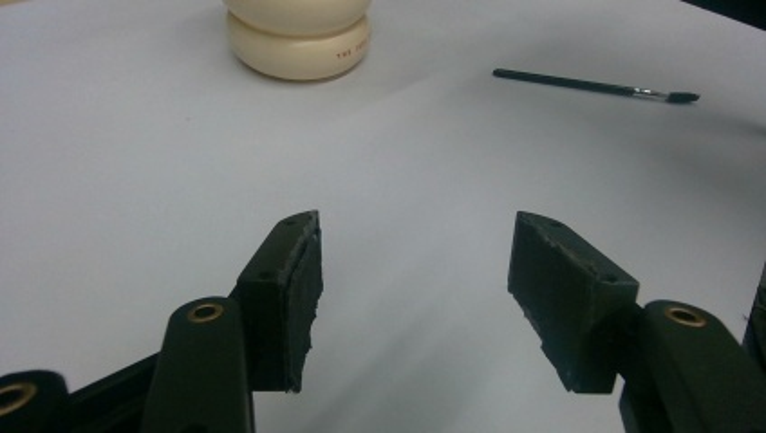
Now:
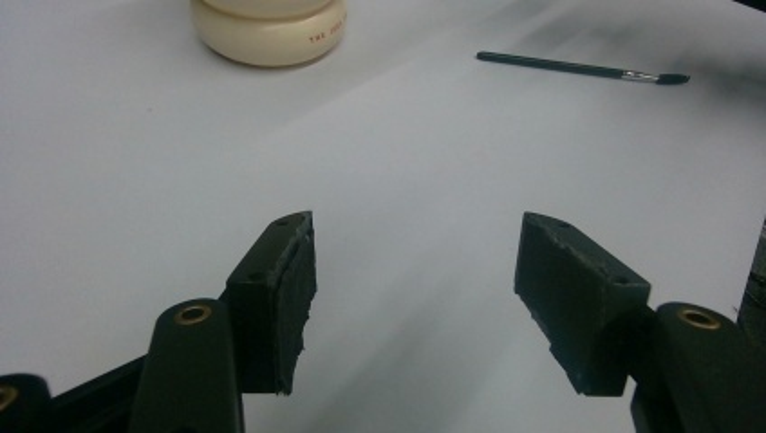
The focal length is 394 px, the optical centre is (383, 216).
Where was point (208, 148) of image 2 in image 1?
[240, 155]
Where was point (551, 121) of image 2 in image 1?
[565, 136]
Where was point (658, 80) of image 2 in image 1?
[668, 98]
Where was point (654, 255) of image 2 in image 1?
[664, 266]
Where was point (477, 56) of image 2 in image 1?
[494, 73]
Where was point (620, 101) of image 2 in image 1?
[632, 119]
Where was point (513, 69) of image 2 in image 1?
[529, 86]
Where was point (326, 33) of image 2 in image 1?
[352, 50]
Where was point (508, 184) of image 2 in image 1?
[522, 195]
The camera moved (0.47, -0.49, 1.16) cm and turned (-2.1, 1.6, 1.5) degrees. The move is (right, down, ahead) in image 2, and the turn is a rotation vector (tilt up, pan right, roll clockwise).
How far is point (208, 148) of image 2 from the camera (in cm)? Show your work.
In image 1: (240, 155)
Lens distortion: small
Without the rotation = (240, 155) rotated by (2.1, -1.6, -1.5) degrees = (225, 143)
Shift in x = 225 - 208 = 17 px
Pixels from centre = 225 - 383 = -158 px
Depth = (focal length * move right - pixels from centre * move ahead) / shift = (394 * 0.47 - (-158) * 1.16) / 17 = (185.18 - (-183.28)) / 17 = 368.46 / 17 = 21.7 cm
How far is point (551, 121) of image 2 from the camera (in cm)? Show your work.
In image 1: (565, 136)
Lens distortion: small
Without the rotation = (565, 136) rotated by (2.1, -1.6, -1.5) degrees = (551, 117)
Shift in y = 117 - 121 = -4 px, too small to triangulate
Estimated depth ~ 25.9 cm
